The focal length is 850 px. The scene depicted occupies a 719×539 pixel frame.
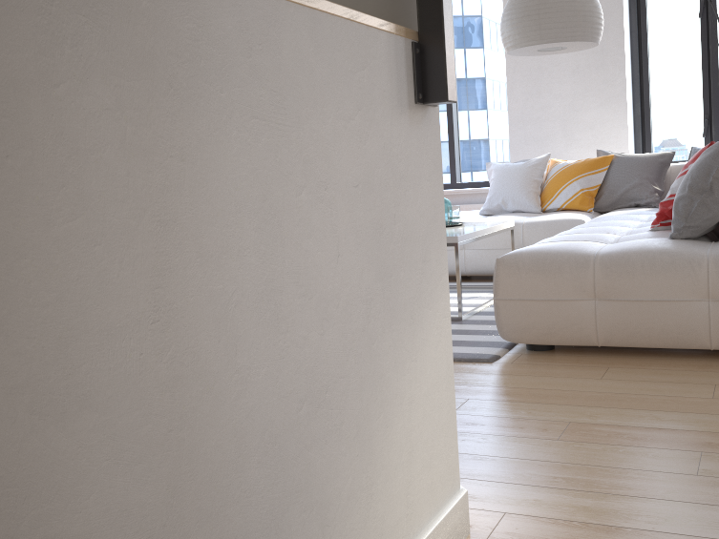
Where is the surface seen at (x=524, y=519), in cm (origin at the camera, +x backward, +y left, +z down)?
(-190, -36, 55)

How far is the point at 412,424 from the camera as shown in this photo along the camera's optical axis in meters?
1.59

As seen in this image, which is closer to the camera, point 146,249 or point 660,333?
point 146,249

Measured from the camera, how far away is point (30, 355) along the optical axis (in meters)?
0.76

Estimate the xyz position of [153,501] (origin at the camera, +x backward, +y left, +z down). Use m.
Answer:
(-0.92, 0.22, 0.25)

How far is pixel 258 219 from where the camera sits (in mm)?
1114

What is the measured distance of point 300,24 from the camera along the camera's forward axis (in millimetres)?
1221

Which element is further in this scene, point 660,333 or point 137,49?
point 660,333

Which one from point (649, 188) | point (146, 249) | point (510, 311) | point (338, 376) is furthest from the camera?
point (649, 188)

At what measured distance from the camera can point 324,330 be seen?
1.28 meters

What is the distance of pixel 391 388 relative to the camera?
1.51m

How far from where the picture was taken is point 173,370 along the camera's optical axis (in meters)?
0.95

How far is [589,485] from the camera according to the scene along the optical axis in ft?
6.83

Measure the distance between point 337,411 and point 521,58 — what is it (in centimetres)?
651

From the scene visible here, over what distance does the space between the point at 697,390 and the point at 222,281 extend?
226 cm

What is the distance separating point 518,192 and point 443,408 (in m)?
4.69

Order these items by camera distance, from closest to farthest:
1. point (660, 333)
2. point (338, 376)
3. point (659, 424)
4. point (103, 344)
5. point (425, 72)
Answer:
point (103, 344), point (338, 376), point (425, 72), point (659, 424), point (660, 333)

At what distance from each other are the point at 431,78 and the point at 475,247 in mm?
4211

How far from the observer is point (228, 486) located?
105 centimetres

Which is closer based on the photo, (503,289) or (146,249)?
(146,249)

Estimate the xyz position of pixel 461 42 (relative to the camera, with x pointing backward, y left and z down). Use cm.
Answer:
(-800, -97, -216)

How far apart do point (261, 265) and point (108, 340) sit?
0.30 metres

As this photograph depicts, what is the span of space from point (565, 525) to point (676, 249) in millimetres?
1745
